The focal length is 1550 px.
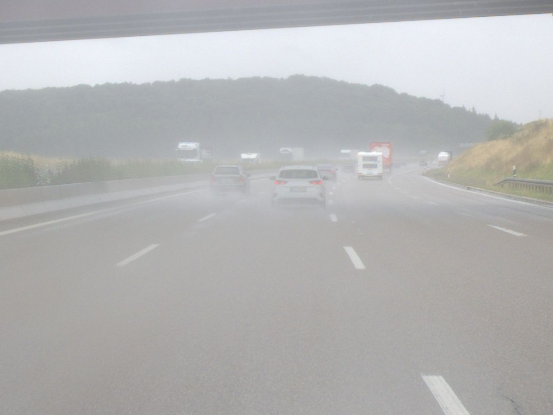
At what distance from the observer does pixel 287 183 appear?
4915 cm

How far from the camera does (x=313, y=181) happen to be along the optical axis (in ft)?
161

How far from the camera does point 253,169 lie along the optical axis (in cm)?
7042

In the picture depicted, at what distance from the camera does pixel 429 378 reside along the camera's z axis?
36.3 ft
